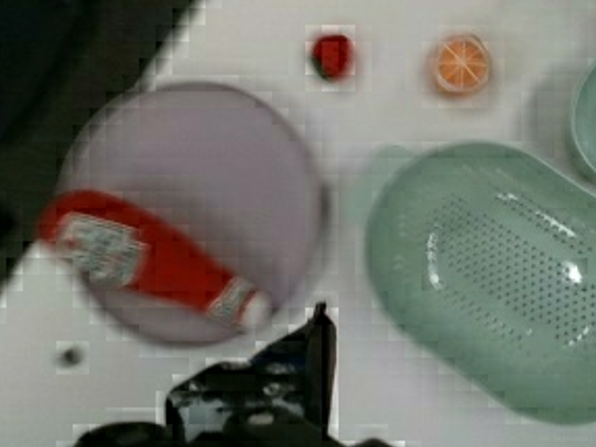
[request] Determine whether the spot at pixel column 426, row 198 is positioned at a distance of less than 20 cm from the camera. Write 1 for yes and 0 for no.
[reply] 0
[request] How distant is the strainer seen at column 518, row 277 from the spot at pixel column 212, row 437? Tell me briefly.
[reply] Close to 46.0 cm.
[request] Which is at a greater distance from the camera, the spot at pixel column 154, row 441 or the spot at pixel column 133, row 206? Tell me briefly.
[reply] Farther: the spot at pixel column 133, row 206
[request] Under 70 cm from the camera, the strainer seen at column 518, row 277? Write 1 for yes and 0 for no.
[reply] 1
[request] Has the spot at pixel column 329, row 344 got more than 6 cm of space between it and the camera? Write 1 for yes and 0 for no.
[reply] 1
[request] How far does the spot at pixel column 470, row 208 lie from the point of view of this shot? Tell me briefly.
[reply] 52.8 cm or so.
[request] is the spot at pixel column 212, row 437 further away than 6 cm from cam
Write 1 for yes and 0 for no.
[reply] 1
